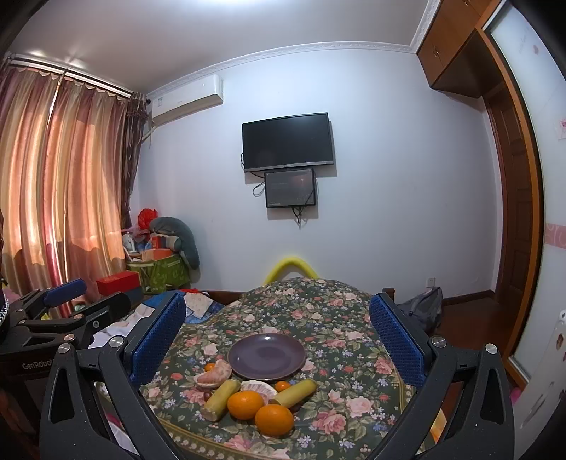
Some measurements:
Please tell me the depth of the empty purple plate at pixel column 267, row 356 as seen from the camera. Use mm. Roughly 503 millimetres from the viewpoint.
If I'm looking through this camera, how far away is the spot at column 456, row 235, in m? Estimated at 1.457 metres.
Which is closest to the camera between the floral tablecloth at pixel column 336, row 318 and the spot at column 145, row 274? Closer: the floral tablecloth at pixel column 336, row 318
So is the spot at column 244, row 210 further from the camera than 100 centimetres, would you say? Yes
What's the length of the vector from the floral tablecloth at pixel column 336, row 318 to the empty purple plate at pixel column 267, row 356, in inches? About 11.7 inches.
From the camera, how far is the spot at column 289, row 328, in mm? The depth is 663 millimetres.
